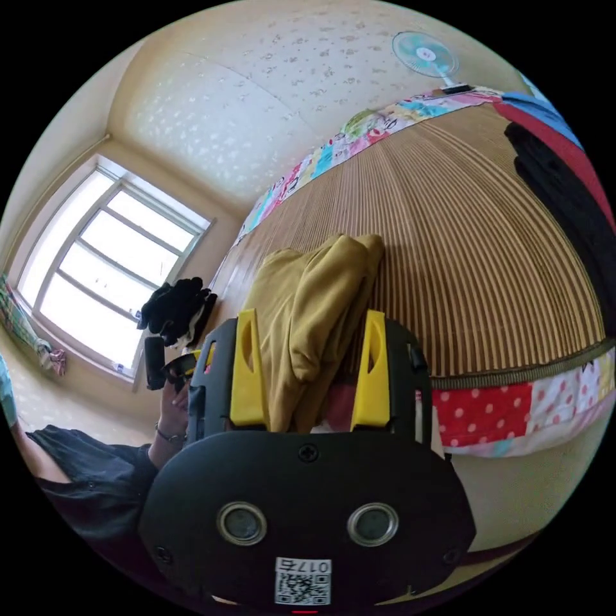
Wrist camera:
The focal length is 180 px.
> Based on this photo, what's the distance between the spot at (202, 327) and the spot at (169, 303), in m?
0.213 m
